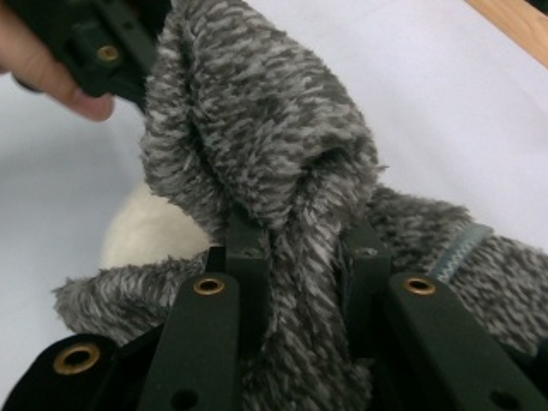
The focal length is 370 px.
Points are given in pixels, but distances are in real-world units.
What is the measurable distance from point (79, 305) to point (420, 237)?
10.2 centimetres

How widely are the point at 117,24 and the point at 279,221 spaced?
0.313 ft

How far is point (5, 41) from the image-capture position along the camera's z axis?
0.138m

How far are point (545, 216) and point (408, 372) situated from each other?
0.239 meters

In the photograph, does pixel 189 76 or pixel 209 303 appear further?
pixel 189 76

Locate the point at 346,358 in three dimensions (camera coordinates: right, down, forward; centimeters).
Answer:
(1.5, 3.2, 7.8)

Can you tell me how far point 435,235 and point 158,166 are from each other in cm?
7.1

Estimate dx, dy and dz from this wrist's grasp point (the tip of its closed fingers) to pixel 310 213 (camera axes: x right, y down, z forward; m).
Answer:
(0.003, -0.005, -0.028)

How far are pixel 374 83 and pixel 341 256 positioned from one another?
26.0 cm

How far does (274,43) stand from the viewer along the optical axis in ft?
0.272

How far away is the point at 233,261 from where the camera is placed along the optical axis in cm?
7.6

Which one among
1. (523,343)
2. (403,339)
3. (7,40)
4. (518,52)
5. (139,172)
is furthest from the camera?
(518,52)

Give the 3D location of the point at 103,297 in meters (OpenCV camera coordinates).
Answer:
(-0.050, 0.027, 0.107)

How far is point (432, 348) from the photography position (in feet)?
0.184

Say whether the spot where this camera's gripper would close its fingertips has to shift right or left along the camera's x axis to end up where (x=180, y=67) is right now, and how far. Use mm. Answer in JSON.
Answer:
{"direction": "left", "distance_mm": 27}

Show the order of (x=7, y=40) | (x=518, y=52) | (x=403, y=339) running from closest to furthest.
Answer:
1. (x=403, y=339)
2. (x=7, y=40)
3. (x=518, y=52)

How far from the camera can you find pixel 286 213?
0.087 m

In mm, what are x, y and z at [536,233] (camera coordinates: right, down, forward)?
(166, 18, 239)

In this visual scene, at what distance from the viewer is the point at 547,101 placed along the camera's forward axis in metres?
0.290

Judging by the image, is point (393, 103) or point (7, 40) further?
point (393, 103)

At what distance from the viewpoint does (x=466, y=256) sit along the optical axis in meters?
0.091

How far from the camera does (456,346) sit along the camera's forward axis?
2.22 inches

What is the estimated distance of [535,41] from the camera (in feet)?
1.142

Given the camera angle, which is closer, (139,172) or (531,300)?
(531,300)

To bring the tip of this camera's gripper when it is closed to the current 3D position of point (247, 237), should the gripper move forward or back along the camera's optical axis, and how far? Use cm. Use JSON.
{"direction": "back", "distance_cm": 2.9}

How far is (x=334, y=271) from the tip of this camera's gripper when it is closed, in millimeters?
33

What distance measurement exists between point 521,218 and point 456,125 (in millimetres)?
81
